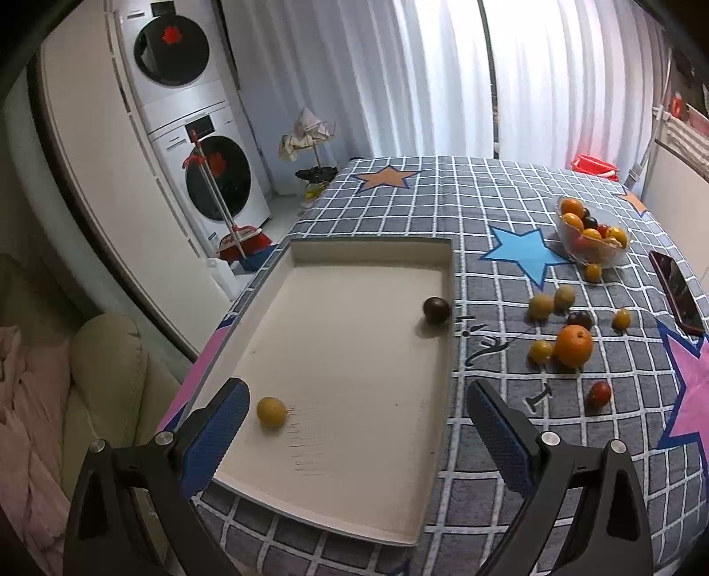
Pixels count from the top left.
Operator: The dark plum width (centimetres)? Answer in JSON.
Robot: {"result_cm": 2.7}
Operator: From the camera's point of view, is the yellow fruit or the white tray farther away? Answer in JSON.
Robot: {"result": "white tray"}
